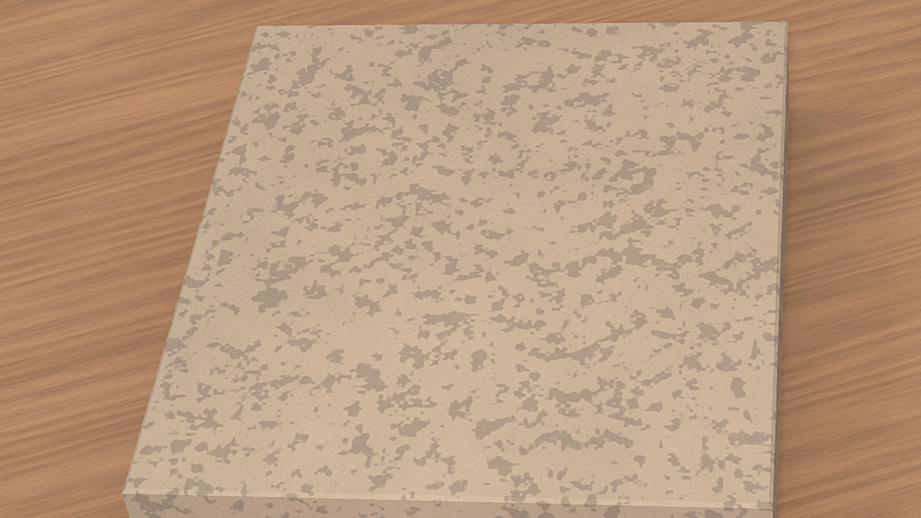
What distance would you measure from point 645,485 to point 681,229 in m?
0.080

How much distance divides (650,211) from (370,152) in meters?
0.074

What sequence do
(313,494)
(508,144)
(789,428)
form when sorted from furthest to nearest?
1. (508,144)
2. (789,428)
3. (313,494)

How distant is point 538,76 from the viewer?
2.001ft

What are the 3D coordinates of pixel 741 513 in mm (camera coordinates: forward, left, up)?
(501, -59, -54)

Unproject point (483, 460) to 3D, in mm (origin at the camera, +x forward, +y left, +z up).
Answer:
(516, -5, -44)

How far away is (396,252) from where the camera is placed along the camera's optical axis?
56.7 centimetres

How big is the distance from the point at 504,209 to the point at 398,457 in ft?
0.268

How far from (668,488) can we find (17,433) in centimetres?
16.9

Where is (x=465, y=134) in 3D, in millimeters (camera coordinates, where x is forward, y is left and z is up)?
(596, -1, 31)

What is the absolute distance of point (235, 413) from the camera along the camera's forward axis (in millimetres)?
534

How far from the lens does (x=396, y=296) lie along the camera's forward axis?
556 millimetres

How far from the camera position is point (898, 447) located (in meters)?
0.546

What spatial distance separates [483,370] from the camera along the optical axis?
536mm

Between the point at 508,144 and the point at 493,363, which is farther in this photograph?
the point at 508,144

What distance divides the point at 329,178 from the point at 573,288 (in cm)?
7.4

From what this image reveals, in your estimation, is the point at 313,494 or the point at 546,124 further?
the point at 546,124

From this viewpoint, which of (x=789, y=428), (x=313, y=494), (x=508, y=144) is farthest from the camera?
(x=508, y=144)

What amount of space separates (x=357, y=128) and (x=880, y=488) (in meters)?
0.161

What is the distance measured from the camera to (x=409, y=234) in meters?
0.572

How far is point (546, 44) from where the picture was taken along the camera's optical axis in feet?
2.031

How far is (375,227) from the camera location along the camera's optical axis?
574mm
